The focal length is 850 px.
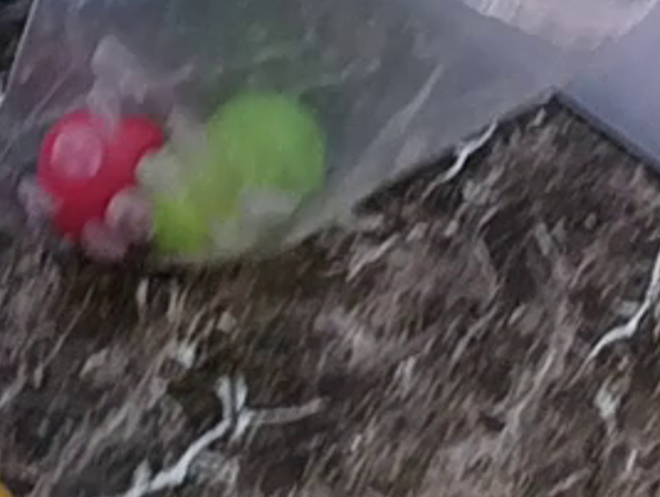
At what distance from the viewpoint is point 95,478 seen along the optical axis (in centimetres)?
38.0

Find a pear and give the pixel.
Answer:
(265, 152)

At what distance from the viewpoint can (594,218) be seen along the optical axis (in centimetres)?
58.3

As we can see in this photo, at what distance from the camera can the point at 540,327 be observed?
50.6 centimetres

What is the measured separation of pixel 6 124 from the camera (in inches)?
20.05

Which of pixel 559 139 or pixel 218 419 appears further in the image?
pixel 559 139

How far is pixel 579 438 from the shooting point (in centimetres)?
45.9

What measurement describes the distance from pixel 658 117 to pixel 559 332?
0.963 feet

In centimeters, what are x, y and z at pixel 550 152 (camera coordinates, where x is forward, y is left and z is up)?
(62.1, -16.6, 6.9)

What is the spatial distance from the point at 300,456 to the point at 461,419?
9.2cm

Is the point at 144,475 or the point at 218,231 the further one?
the point at 218,231

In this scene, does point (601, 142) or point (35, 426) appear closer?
point (35, 426)

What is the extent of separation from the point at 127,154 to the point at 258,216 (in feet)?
0.245

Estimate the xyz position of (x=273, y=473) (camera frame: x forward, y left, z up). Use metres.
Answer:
(0.407, 0.026, -0.110)

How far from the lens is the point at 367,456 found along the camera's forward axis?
0.424 meters

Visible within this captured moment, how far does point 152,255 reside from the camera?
46.6cm

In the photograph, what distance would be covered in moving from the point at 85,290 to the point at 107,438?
91mm

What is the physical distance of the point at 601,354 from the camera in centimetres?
50.4
